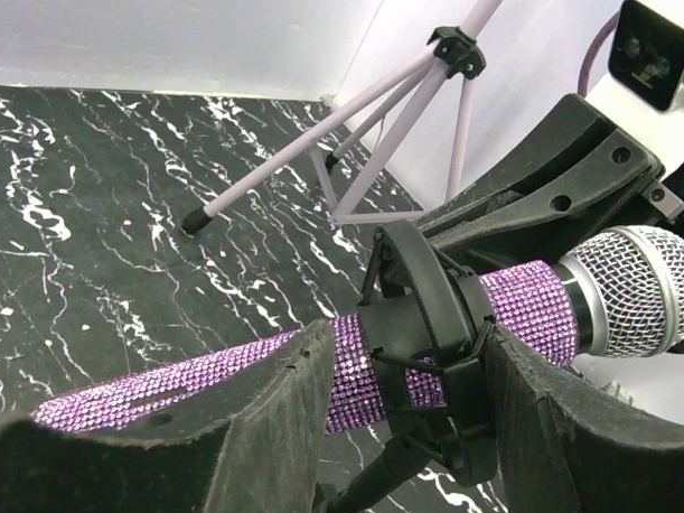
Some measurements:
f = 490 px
For the next grasp on the purple microphone, shift left or shift right? Tell me briefly. Answer: Right, judging by the image.
Operator question: is the purple handle to the gripper's left in this view? True or false? Answer: false
How far forward, along the gripper's axis, is the purple handle from the tips of the jaws (cm)? Tell me briefly. Answer: Around 2.6 cm to go.
